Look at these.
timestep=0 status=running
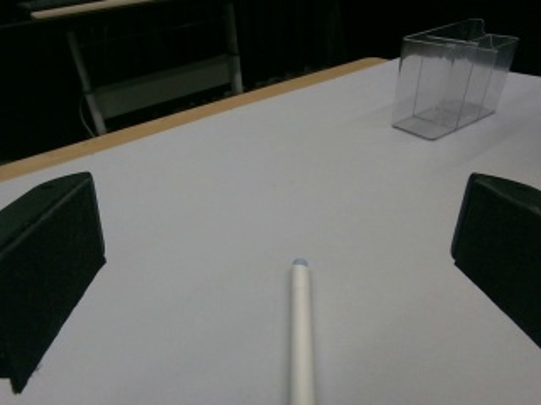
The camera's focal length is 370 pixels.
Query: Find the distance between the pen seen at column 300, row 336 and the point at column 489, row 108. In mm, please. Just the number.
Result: 403
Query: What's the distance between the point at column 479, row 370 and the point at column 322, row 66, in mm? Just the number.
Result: 2987
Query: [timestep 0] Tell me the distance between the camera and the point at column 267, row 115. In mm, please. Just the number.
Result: 512
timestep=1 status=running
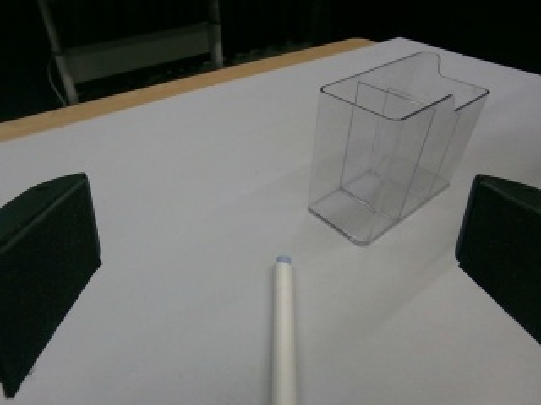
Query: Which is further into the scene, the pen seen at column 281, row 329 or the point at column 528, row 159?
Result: point at column 528, row 159
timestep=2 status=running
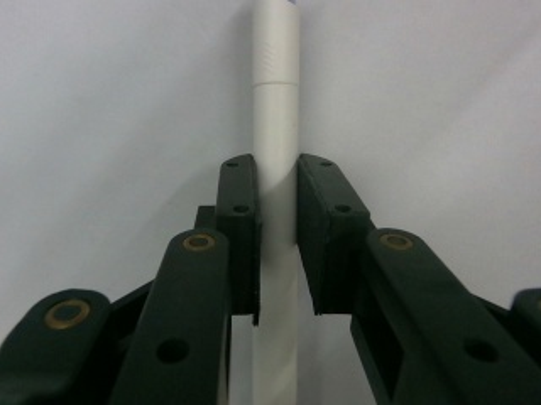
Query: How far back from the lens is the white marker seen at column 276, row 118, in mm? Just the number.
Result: 95
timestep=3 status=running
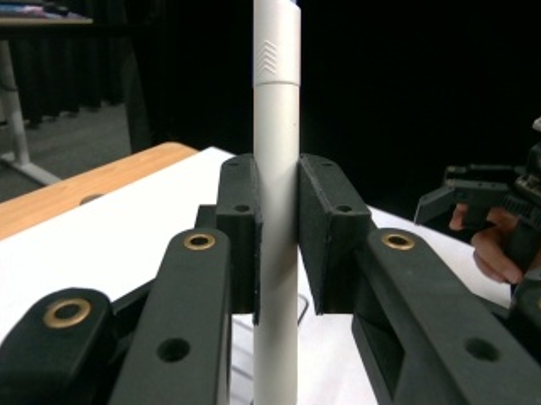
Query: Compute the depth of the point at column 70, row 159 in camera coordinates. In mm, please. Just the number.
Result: 1891
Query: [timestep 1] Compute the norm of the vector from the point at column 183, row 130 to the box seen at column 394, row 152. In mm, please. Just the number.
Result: 260
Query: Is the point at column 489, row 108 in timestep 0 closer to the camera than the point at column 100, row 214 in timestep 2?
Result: no
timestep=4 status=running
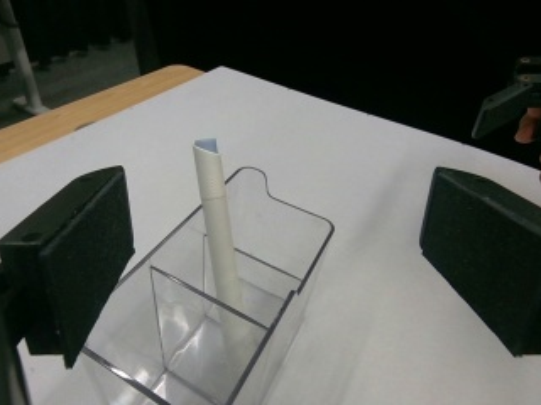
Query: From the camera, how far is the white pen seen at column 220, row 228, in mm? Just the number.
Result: 186
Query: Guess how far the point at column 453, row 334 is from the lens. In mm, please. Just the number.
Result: 263
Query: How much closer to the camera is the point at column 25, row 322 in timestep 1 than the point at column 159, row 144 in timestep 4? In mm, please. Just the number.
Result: 341
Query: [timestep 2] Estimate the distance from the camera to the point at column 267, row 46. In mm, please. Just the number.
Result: 93
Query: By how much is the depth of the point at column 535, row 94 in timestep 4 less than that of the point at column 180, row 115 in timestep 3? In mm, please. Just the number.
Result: 1100
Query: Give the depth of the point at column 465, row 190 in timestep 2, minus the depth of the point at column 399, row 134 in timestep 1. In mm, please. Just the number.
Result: -102
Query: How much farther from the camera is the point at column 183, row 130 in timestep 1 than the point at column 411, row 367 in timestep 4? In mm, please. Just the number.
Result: 171
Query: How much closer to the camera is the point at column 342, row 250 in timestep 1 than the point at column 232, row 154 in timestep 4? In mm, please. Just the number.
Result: 130
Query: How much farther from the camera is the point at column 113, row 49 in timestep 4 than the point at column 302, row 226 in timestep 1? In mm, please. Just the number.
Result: 2152
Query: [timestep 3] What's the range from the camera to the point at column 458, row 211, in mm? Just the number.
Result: 331
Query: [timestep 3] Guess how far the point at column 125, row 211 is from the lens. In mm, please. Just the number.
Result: 464
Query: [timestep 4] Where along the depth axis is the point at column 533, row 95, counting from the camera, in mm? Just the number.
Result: 241
